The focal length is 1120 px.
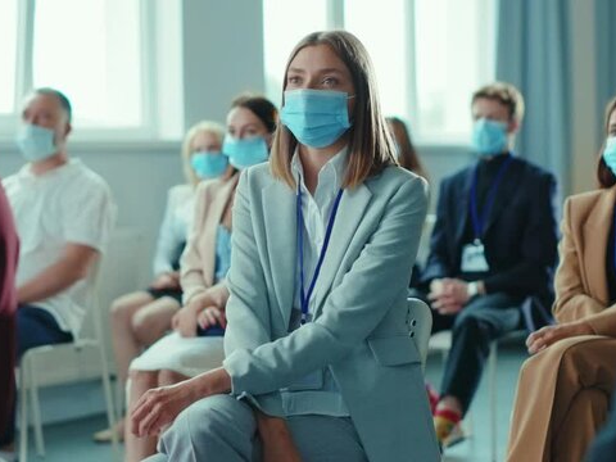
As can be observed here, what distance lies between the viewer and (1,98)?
15.9ft

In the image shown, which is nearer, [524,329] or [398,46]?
[524,329]

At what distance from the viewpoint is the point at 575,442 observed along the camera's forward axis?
2.87 meters

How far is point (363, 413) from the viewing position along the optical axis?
216 centimetres

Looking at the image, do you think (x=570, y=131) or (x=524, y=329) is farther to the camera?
(x=570, y=131)

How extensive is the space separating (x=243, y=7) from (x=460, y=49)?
2173 millimetres

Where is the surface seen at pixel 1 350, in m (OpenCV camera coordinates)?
(-0.37, 0.15, 1.35)

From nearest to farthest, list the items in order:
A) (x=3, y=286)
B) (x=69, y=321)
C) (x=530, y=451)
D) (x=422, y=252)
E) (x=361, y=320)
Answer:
(x=3, y=286) < (x=361, y=320) < (x=530, y=451) < (x=69, y=321) < (x=422, y=252)

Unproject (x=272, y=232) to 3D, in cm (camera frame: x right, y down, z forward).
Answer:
(-7, 0, 232)

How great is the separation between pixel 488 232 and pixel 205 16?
5.94 ft

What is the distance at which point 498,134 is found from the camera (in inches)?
177

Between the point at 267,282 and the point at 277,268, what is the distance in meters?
0.05

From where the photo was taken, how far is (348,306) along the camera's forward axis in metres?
2.19

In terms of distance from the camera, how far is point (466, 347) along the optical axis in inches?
154

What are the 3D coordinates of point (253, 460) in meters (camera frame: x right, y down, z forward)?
(-0.10, 0.43, 2.11)

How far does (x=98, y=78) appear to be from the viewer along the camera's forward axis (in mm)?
5291

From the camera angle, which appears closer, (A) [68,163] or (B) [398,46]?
(A) [68,163]

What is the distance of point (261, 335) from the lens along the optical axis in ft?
7.42

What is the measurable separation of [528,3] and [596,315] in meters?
4.00

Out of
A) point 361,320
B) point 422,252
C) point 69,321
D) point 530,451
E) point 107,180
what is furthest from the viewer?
point 422,252

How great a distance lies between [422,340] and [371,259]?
22 centimetres

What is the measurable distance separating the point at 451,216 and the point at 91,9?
6.57ft

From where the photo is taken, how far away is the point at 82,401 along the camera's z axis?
195 inches
